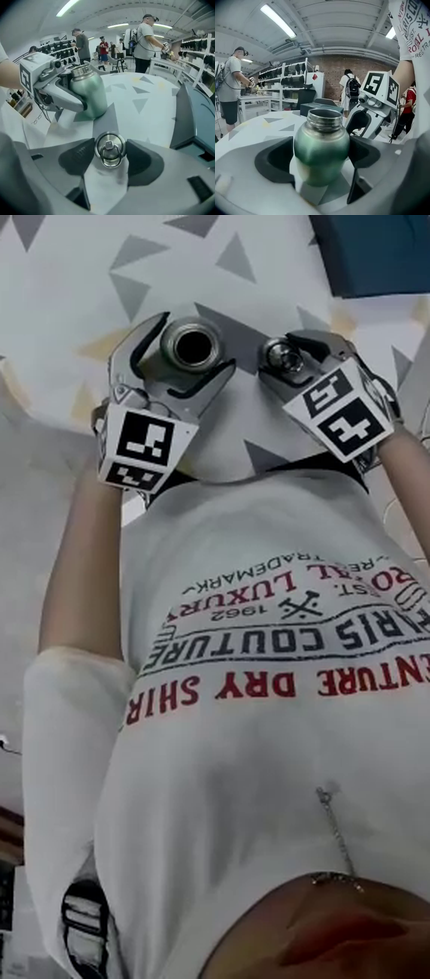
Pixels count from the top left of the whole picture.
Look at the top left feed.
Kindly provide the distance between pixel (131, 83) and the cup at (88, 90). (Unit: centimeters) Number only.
23.6
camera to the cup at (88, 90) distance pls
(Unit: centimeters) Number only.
11.0
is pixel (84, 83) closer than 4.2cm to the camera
no
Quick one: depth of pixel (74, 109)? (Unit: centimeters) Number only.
10.2
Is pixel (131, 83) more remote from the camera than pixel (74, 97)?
yes
